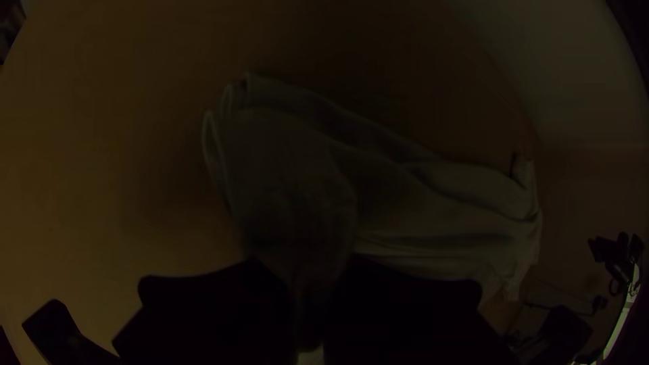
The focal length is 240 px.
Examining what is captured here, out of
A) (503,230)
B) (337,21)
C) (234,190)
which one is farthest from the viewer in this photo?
(503,230)

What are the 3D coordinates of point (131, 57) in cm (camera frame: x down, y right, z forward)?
(-7.0, -9.8, 8.5)

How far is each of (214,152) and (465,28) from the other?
0.401 m

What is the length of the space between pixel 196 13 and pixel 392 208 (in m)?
0.167

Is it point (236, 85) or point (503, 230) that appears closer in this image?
point (236, 85)

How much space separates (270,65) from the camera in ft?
0.389

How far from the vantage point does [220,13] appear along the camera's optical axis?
4.12 inches

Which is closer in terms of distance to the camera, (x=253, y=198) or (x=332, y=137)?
(x=253, y=198)

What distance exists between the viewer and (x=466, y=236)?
0.164 meters

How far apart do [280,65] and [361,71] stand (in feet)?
0.191

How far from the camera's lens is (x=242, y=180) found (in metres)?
0.094

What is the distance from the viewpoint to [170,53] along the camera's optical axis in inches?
3.74

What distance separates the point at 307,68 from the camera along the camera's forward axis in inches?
5.05

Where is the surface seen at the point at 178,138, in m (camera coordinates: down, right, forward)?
(-0.023, -0.064, 0.100)

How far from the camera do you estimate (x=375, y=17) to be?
0.155 meters

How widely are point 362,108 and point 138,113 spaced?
13.1 centimetres

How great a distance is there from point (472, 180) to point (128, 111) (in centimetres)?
25.0

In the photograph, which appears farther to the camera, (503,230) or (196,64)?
(503,230)

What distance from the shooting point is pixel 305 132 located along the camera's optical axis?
0.109 m

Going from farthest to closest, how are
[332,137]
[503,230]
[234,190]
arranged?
[503,230] → [332,137] → [234,190]

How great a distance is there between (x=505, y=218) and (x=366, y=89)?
0.204m

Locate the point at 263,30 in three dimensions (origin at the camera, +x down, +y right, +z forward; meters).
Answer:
(-0.093, -0.028, 0.117)

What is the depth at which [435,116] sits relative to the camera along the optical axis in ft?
0.589
